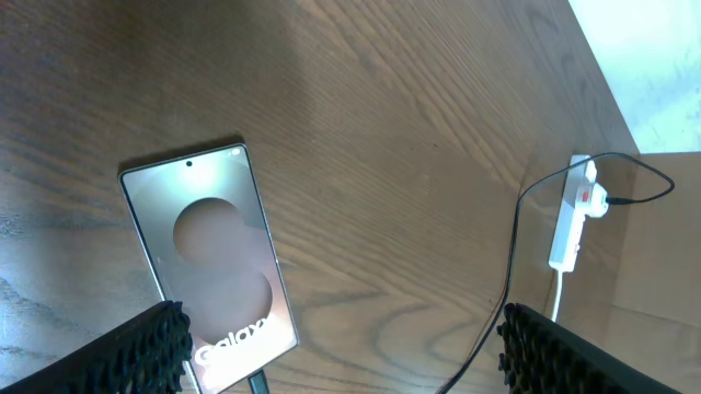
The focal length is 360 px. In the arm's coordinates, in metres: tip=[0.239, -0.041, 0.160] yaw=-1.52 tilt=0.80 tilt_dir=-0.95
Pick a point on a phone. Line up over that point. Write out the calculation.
Phone: pixel (191, 193)
Spot straight below the gripper: (175, 237)
Error right in the picture ≈ 0.008 m
Error up in the picture ≈ 0.029 m
Picture right, in the arm's axes = (cos(yaw), sin(yaw)) = (cos(-1.52), sin(-1.52)) = (0.051, -0.999)
Picture up, in the arm's axes = (-sin(yaw), cos(yaw)) = (0.999, 0.051)
Move = error right × picture right + error up × picture up = 0.008 × (0.051, -0.999) + 0.029 × (0.999, 0.051) = (0.029, -0.007) m
New position = tip + move = (0.239, -0.041) + (0.029, -0.007) = (0.268, -0.048) m
Distance to move = √(0.029² + (-0.007)²) = 0.030 m
Lined up before the move (within 0.02 m)? 0.030 ≥ 0.02, so no
